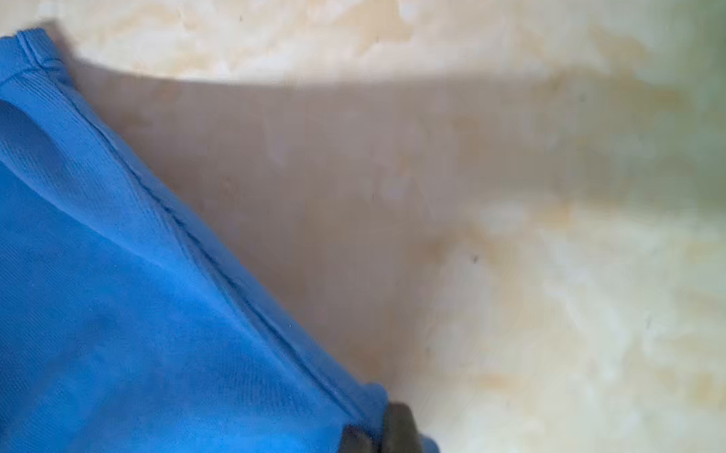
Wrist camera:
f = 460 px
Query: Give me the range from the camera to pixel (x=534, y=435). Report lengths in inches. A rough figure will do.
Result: 8
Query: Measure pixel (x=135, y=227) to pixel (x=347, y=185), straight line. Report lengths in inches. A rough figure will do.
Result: 4
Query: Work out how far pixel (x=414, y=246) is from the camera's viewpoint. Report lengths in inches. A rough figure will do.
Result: 8
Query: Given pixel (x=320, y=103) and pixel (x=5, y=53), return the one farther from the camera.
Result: pixel (x=5, y=53)
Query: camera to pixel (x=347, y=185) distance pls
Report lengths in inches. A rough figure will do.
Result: 9
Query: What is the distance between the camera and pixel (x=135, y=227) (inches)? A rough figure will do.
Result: 9
